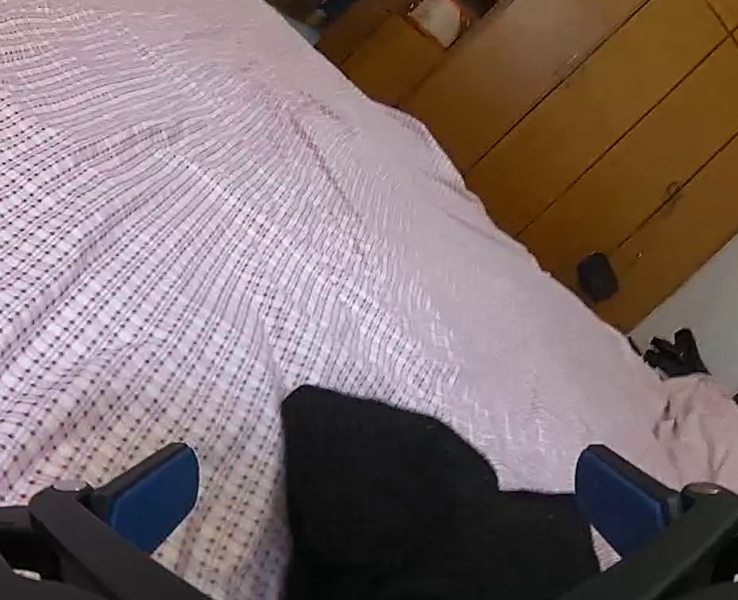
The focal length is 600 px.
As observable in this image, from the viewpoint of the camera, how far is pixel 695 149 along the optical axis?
10.354ft

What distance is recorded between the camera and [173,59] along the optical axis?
571 millimetres

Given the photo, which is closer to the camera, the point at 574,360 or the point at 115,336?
the point at 115,336

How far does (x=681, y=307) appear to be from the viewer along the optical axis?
3.372m

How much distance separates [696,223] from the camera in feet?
10.955

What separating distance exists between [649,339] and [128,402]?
3.696m

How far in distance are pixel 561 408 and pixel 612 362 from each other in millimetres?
679

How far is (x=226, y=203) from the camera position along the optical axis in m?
0.431

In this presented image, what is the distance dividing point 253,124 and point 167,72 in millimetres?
116

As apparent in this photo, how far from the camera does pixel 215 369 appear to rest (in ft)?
0.984

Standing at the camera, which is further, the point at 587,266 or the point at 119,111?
the point at 587,266

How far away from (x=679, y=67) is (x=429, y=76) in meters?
1.484

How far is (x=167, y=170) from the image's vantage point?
1.309ft

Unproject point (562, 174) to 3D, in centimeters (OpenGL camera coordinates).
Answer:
(109.0, 72.0, -322.3)

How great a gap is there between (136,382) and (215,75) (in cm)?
48.7

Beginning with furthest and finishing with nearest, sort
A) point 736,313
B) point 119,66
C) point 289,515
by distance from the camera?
point 736,313 > point 119,66 > point 289,515

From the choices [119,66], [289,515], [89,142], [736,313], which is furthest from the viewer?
[736,313]

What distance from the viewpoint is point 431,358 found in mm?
522

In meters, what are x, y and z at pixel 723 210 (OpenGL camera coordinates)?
(2.247, 0.593, -3.302)

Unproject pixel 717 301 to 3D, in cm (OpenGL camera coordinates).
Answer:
(207.3, 1.0, -313.4)

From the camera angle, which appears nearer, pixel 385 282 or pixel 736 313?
pixel 385 282

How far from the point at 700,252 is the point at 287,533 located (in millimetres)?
3854

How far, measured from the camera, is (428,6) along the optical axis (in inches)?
125.63
